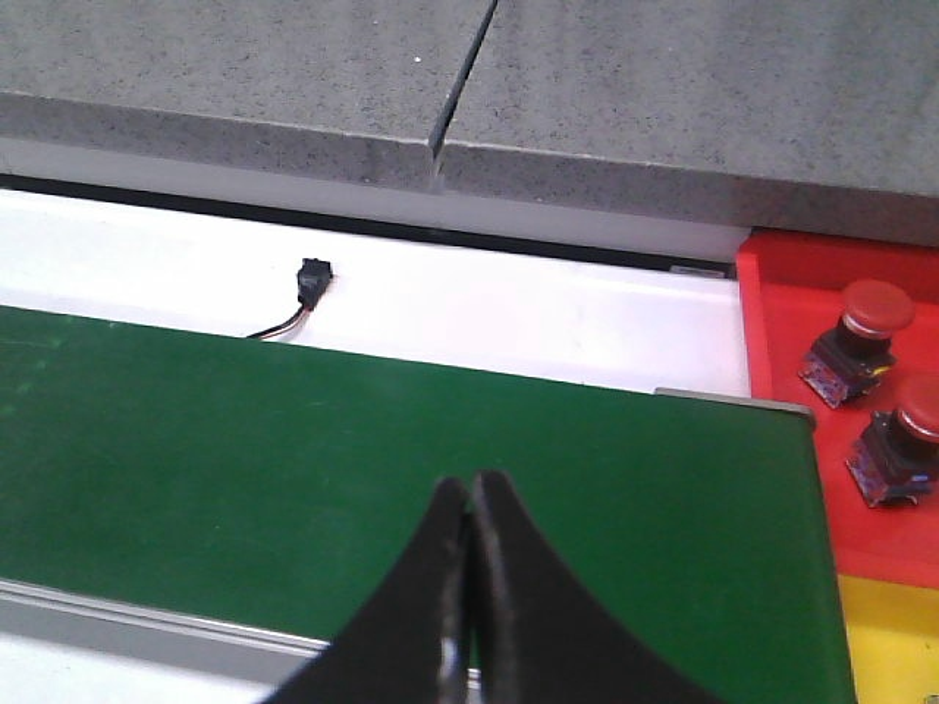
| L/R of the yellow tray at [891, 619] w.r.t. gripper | right |
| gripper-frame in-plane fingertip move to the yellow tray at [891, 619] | right by 8.0in and down by 7.2in |
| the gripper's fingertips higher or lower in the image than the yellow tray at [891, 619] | higher |
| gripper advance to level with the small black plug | 15.8in |
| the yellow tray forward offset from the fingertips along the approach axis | 7.3in |
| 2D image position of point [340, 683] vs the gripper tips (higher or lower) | lower |
